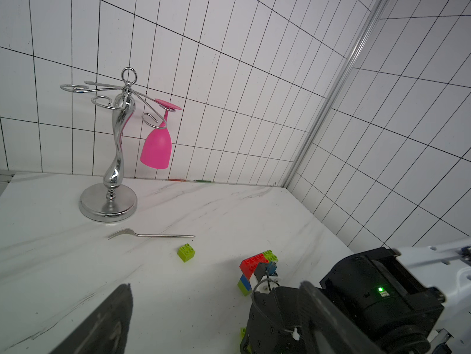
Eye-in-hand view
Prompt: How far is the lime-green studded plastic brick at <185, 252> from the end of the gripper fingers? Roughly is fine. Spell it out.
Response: Forty-two centimetres.

